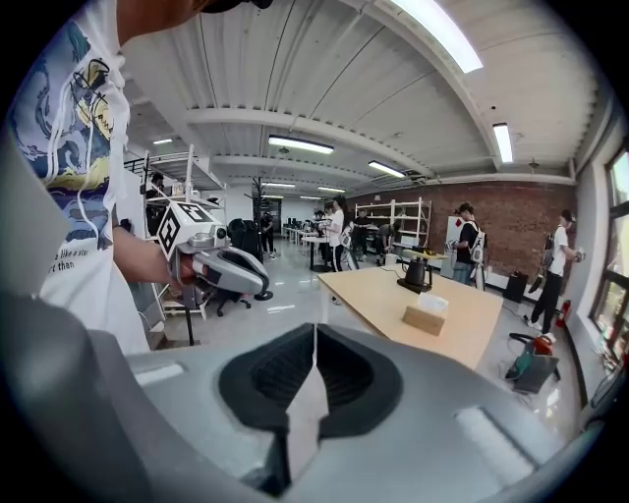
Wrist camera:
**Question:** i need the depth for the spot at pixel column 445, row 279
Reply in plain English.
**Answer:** 100 centimetres or so.

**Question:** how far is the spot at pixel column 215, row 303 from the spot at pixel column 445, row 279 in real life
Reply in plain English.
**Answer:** About 269 centimetres, straight-line.

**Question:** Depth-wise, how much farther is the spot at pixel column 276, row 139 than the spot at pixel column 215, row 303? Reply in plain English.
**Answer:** Something like 28 centimetres.

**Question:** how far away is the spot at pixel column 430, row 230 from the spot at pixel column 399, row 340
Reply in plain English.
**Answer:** About 451 centimetres apart.

